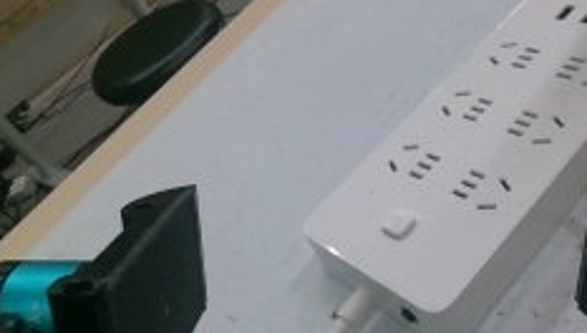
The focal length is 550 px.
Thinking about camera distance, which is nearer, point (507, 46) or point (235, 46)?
point (507, 46)

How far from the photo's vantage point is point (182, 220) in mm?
99

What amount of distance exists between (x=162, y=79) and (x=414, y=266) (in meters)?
0.980

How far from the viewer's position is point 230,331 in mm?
271

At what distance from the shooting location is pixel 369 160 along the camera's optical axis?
272mm

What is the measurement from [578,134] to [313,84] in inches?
8.06

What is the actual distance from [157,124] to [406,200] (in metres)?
0.268

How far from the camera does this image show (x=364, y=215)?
0.246m

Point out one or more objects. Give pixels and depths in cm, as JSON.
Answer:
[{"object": "white power strip", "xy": [512, 150], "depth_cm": 23.8}]

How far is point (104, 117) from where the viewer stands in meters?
2.046

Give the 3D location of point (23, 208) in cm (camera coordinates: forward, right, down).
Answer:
(178.3, -83.9, 13.4)

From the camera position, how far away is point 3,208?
1.813 meters

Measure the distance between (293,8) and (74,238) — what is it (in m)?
0.264

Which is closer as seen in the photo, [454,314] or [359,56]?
[454,314]

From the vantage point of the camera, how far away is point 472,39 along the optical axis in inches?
14.09

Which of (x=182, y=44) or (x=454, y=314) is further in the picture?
(x=182, y=44)

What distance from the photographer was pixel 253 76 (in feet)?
1.439

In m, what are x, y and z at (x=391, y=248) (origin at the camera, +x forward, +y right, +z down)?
(0.227, 0.042, 0.035)
